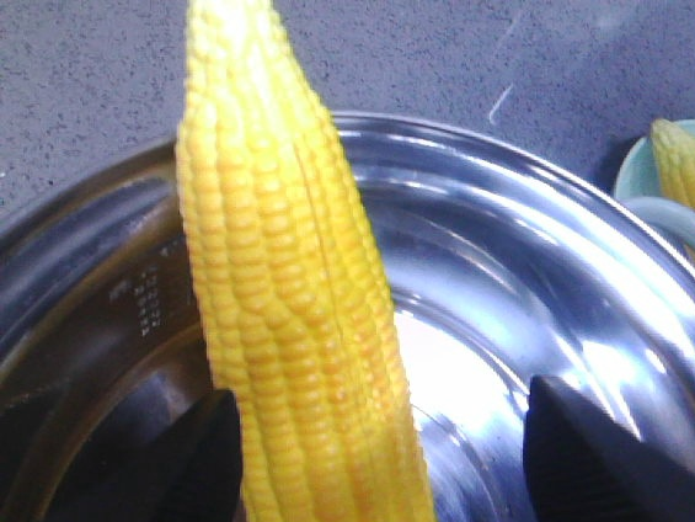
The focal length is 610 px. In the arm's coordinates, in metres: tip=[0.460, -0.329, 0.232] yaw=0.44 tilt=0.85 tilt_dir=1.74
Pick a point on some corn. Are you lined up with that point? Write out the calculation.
Corn: pixel (290, 286)
Spot straight below the gripper: (358, 433)
Error right in the image ≈ -0.019 m
Error up in the image ≈ 0.027 m
Image right, in the arm's axes = (cos(yaw), sin(yaw)) = (cos(0.44), sin(0.44)) = (0.905, 0.426)
Image up, in the arm's axes = (-sin(yaw), cos(yaw)) = (-0.426, 0.905)
Move = error right × image right + error up × image up = -0.019 × (0.905, 0.426) + 0.027 × (-0.426, 0.905) = (-0.029, 0.016) m
Target = tip + move = (0.460, -0.329) + (-0.029, 0.016) = (0.431, -0.313) m
Distance to move = √((-0.029)² + 0.016²) = 0.033 m
Lined up (within 0.02 m)? 0.033 ≥ 0.02, so no
